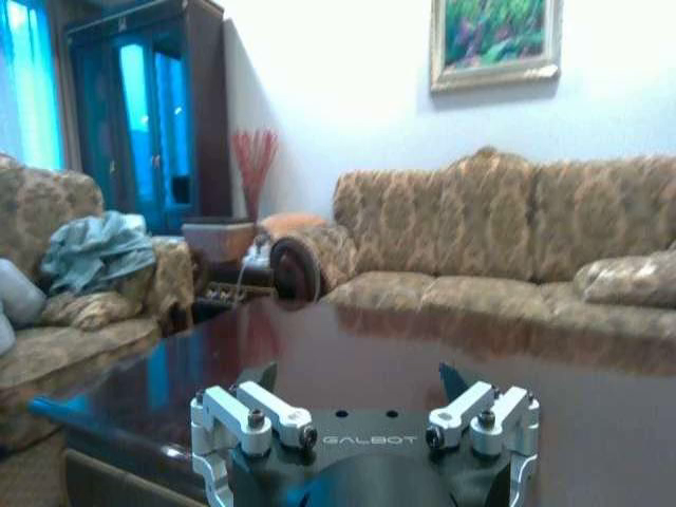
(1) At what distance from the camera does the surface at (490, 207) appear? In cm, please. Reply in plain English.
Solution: The surface at (490, 207) has a depth from the camera of 207.5 centimetres.
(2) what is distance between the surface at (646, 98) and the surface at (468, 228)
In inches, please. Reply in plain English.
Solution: The actual distance between the surface at (646, 98) and the surface at (468, 228) is close to 45.4 inches.
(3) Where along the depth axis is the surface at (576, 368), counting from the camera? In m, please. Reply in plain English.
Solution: The surface at (576, 368) lies at roughly 0.829 metres from the camera.
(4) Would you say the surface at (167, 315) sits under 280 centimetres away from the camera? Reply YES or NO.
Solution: YES
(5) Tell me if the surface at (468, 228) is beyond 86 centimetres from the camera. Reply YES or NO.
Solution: YES
